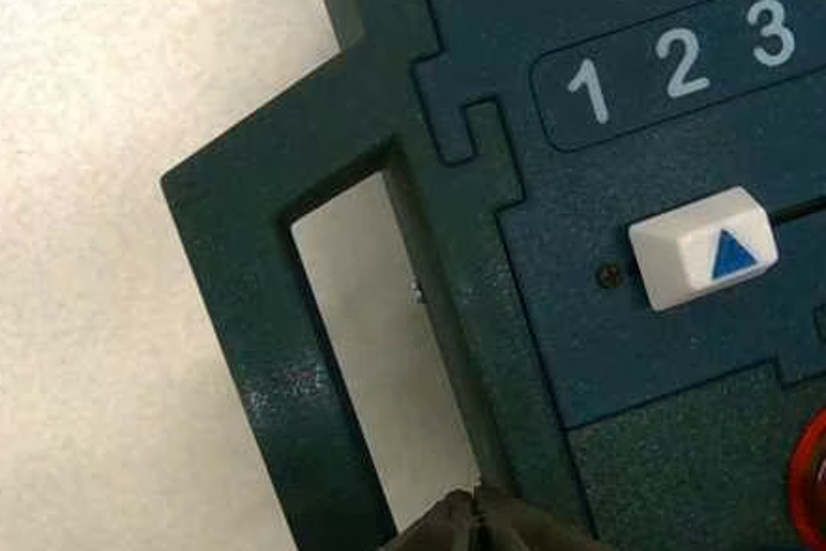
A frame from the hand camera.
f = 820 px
<question>In the real world, how long is the white slider?</question>
<answer>2 centimetres</answer>
<question>How far does the camera sit from the white slider?</question>
<answer>12 centimetres</answer>
<question>With the gripper opened to 3 centimetres, will the white slider fit between the fingers?</question>
<answer>yes</answer>
